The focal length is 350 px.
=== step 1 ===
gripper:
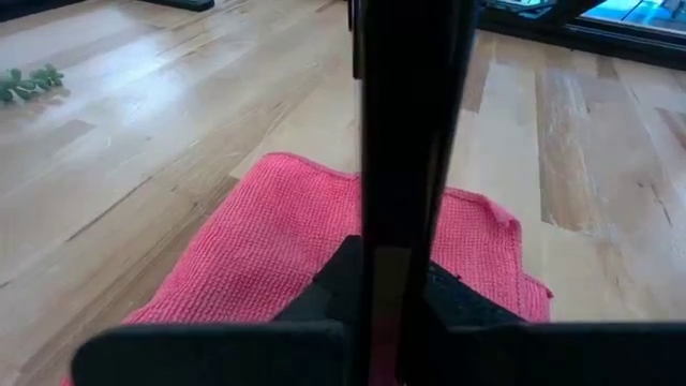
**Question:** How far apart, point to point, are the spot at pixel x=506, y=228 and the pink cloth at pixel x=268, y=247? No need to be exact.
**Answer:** Roughly 0.12 m.

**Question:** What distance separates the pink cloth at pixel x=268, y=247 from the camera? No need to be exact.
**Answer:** Roughly 0.16 m.

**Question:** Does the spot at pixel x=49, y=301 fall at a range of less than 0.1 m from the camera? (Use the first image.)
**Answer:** Nope.

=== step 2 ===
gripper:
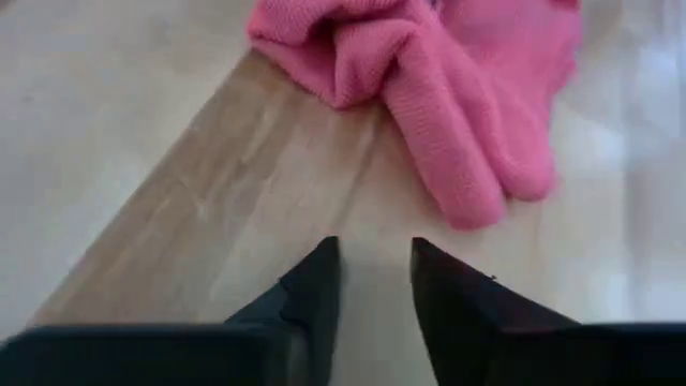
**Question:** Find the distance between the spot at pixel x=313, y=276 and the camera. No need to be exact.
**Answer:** Roughly 0.08 m.

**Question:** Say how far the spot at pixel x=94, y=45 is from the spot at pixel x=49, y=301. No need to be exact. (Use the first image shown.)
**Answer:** Roughly 0.27 m.

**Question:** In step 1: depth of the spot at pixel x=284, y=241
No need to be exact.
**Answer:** Roughly 0.16 m.

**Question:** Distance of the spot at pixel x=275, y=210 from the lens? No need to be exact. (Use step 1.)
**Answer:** Roughly 0.17 m.

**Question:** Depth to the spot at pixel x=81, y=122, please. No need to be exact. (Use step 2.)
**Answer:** Roughly 0.10 m.

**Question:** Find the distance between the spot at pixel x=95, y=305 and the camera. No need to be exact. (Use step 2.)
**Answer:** Roughly 0.09 m.

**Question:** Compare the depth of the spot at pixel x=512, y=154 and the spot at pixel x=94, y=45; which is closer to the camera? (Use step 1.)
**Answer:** The spot at pixel x=512, y=154.

